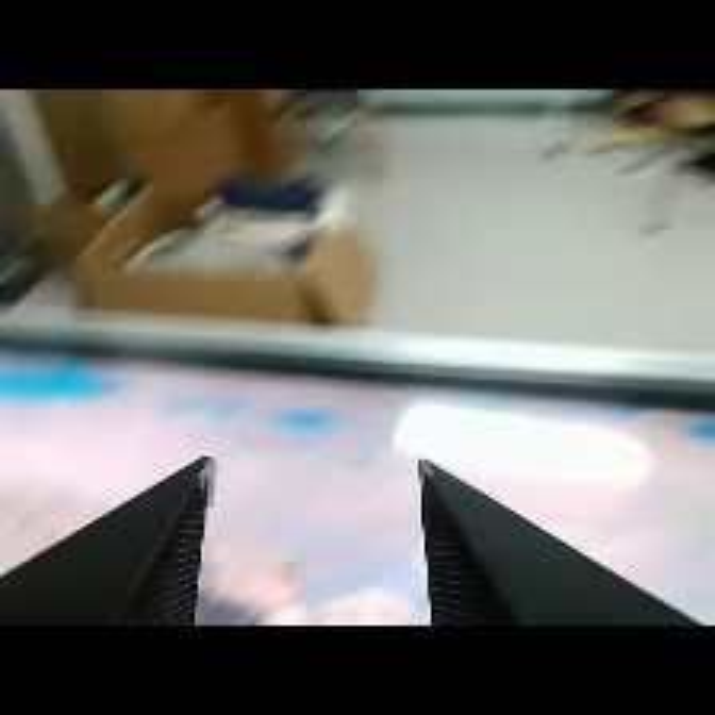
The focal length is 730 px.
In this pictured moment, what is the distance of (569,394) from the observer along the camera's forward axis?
89.3 centimetres

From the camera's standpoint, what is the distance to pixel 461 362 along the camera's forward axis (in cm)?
90.5

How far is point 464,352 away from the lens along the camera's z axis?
0.918 m

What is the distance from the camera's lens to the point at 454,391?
941 millimetres

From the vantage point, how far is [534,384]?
894 millimetres
